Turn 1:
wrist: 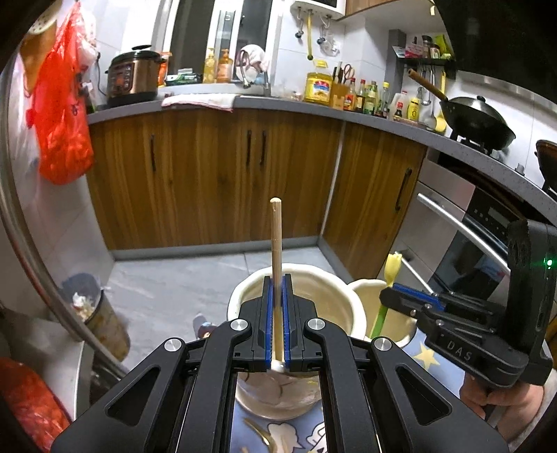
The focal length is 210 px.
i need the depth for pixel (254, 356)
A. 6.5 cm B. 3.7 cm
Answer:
A
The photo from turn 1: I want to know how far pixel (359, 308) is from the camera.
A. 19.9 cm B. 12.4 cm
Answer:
B
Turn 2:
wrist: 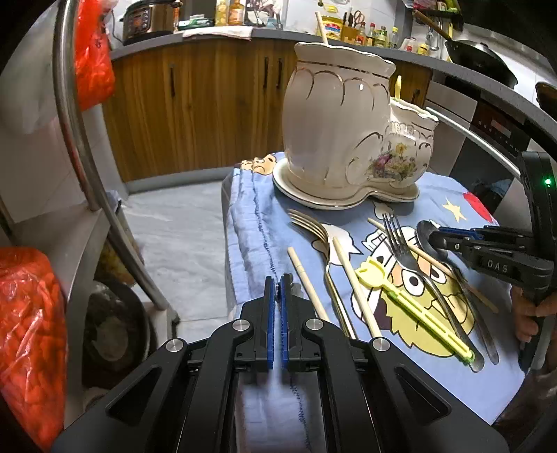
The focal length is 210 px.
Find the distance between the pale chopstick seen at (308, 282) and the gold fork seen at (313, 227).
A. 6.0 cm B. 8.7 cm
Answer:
A
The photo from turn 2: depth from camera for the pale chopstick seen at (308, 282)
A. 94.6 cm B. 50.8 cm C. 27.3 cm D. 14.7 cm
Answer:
D
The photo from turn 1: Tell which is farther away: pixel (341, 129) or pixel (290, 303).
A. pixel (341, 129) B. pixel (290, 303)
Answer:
A
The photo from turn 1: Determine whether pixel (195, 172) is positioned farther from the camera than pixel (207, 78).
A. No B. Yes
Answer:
A
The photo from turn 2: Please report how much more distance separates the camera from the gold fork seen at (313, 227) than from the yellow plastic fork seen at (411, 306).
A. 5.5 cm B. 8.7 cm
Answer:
A
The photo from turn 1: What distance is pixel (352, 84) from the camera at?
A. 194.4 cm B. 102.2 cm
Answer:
B
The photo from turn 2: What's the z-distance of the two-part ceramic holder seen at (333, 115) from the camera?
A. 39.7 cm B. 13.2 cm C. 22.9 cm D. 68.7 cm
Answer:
B
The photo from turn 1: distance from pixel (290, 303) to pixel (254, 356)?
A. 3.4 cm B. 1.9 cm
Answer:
A
